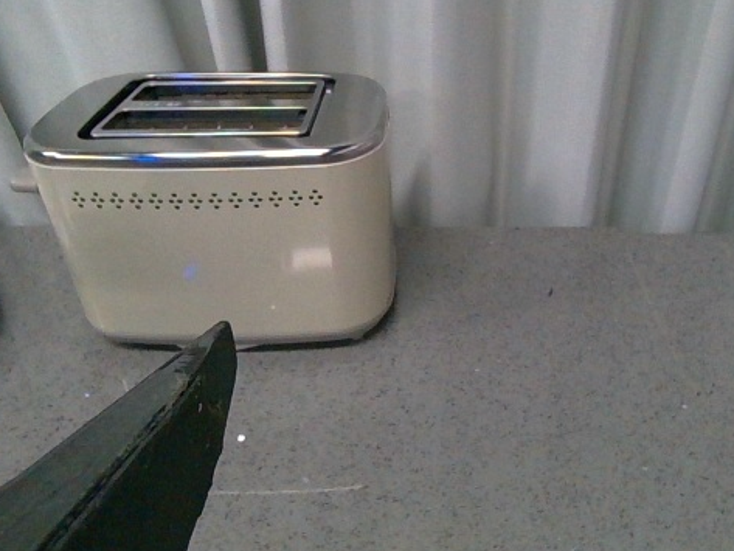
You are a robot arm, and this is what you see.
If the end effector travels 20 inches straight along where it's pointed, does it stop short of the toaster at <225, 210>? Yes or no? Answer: No
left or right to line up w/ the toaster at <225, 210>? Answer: Left
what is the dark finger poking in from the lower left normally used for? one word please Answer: gripping
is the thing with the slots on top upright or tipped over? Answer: standing upright
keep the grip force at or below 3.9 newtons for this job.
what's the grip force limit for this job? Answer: the grip force limit is 3.9 newtons.
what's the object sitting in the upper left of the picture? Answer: it's a cream toaster with a shiny metal top.
